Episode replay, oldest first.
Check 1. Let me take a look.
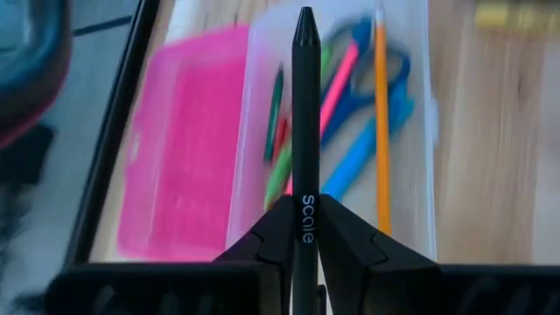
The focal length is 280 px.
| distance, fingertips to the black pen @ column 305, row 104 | 4 centimetres. |
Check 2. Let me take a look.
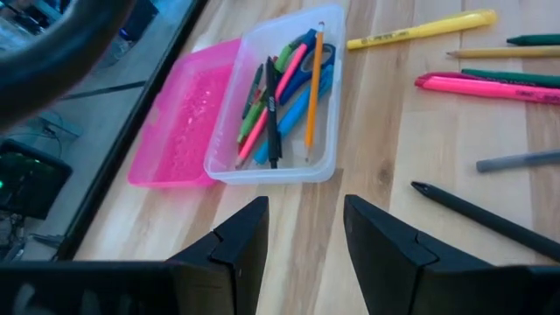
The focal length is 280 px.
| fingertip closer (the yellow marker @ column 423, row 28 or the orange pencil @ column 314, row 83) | The orange pencil. |
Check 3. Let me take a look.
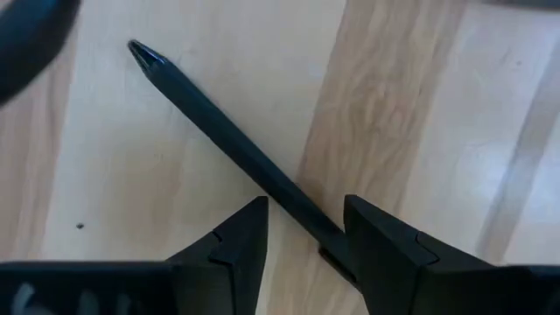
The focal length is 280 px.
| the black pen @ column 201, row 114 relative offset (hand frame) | 4 centimetres to the left, 4 centimetres up and 1 centimetre forward. |
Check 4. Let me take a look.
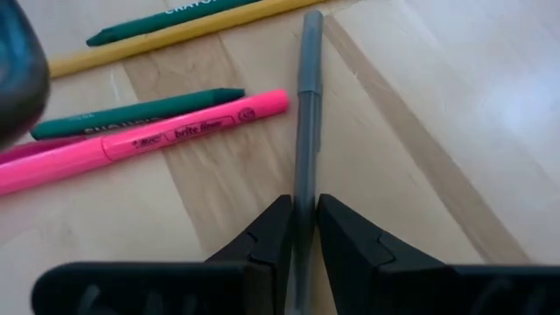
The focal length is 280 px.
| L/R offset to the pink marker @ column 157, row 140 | 5 centimetres to the left. |
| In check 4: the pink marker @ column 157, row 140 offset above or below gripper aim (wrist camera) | 3 centimetres up. |
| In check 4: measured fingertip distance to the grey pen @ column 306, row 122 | 4 centimetres. |
